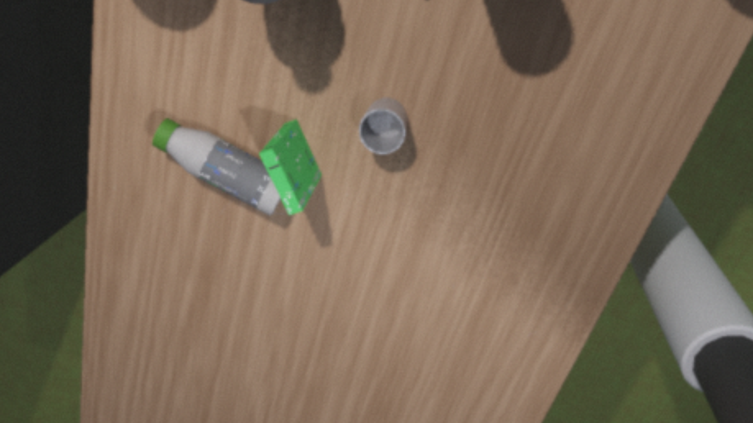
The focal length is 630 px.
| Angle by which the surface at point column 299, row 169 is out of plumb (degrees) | 0 |
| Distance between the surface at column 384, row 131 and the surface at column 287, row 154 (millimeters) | 96 |
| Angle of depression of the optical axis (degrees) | 64 |
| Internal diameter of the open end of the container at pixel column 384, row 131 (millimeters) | 37 |
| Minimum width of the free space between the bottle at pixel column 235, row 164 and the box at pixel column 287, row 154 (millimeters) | 10 |
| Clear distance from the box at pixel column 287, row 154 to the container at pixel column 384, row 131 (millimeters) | 60 |
